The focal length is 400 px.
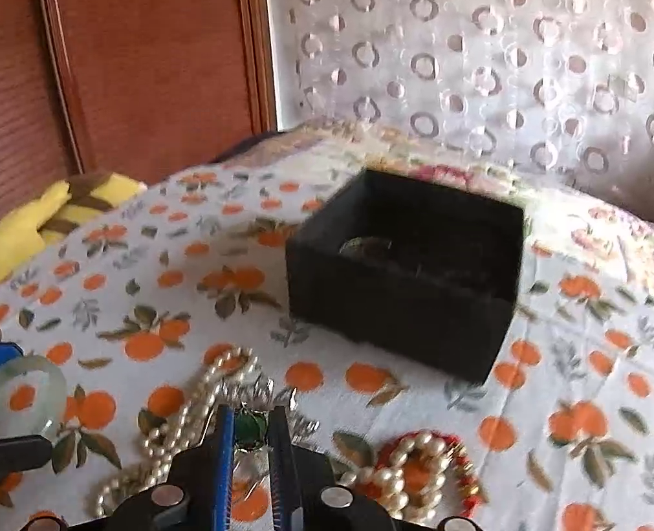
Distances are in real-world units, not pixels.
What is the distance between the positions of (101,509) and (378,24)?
2218 mm

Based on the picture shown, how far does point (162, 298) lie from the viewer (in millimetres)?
261

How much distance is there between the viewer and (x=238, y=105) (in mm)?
1256

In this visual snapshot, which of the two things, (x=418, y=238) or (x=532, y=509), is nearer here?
(x=532, y=509)

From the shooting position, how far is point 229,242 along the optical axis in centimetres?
32.0

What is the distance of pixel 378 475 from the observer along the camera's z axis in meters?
0.152

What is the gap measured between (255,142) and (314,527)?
1.299 m

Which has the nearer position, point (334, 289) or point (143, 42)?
point (334, 289)

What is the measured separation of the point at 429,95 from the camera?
1.923 metres

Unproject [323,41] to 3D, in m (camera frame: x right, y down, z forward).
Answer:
(0.038, -1.261, 1.995)

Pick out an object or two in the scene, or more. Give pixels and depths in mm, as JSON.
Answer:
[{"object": "green pendant", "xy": [249, 427], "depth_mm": 108}]

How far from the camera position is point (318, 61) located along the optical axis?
2.071 metres

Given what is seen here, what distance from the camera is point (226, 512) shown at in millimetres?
70

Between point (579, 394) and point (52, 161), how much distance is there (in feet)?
3.255

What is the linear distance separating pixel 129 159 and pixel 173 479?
3.333 ft

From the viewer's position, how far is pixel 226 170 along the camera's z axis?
1.511 feet

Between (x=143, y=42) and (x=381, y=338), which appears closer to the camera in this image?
(x=381, y=338)

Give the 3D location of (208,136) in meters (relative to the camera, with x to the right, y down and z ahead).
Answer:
(-0.353, -0.414, 1.167)
